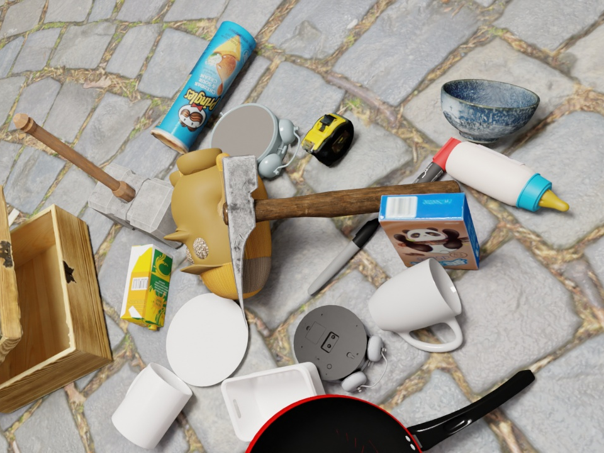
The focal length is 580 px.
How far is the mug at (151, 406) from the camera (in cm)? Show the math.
Edges: (173, 372), (126, 438)
Real size ~ 11.5 cm
Size in pixels = sqrt((173 - 126)**2 + (438 - 372)**2) = 81 px
Distance from the camera = focal length * real size / size in pixels = 580 * 11.5 / 81 = 82.3 cm
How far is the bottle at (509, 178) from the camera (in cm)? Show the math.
Edges: (439, 150), (569, 208)
Real size ~ 17.1 cm
Size in pixels = sqrt((569 - 439)**2 + (208 - 150)**2) = 142 px
Distance from the camera = focal length * real size / size in pixels = 580 * 17.1 / 142 = 69.8 cm
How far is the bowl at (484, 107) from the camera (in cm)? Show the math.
Edges: (440, 102), (539, 102)
Real size ~ 12.5 cm
Size in pixels = 539 - 440 = 99 px
Distance from the camera = focal length * real size / size in pixels = 580 * 12.5 / 99 = 73.2 cm
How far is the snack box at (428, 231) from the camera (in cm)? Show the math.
Edges: (379, 224), (473, 224)
Real size ~ 10.8 cm
Size in pixels = 473 - 379 = 94 px
Distance from the camera = focal length * real size / size in pixels = 580 * 10.8 / 94 = 66.6 cm
